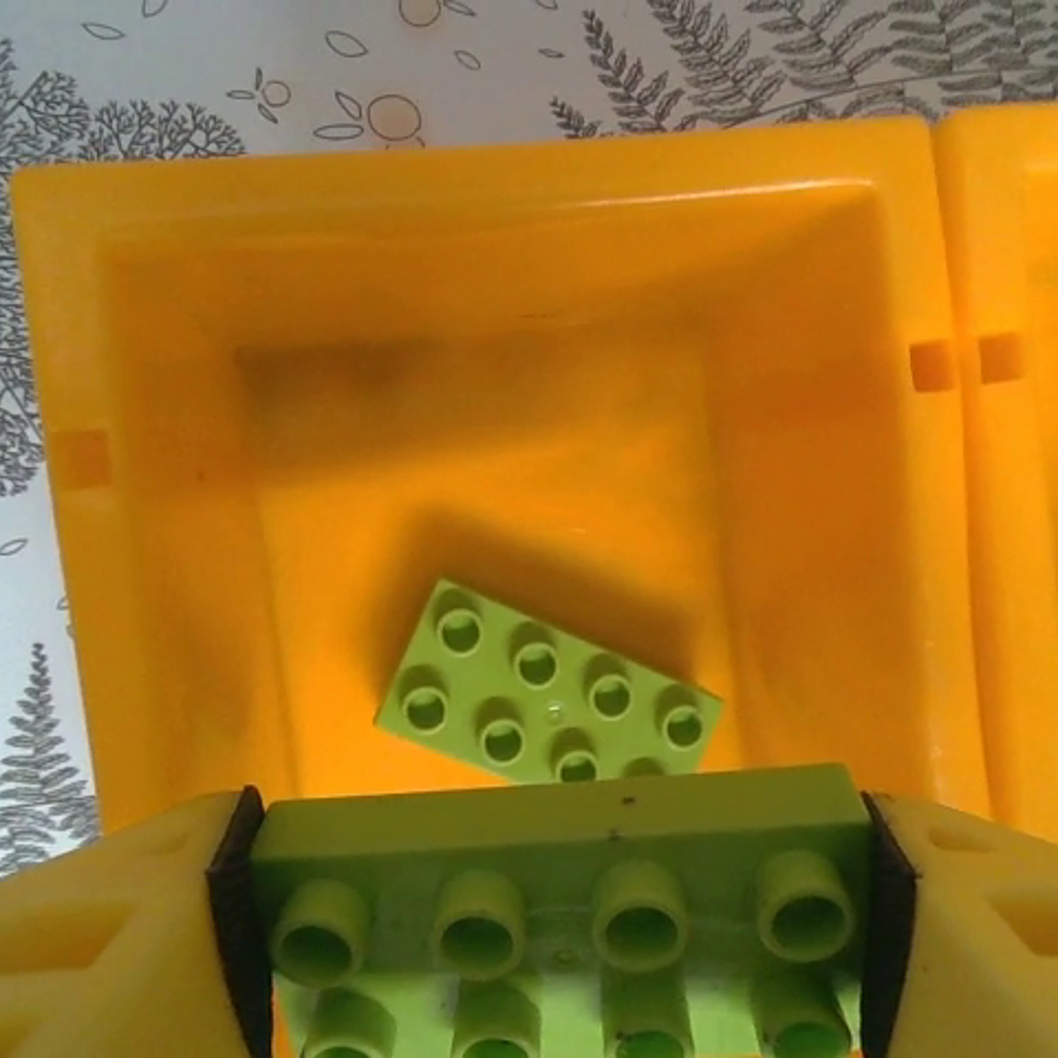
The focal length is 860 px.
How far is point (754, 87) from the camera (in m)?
0.19
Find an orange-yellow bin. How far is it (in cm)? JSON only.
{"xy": [627, 386], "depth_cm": 18.9}
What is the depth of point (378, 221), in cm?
11.1
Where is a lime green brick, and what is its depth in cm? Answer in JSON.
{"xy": [543, 865], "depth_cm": 8.4}
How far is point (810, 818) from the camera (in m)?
0.08
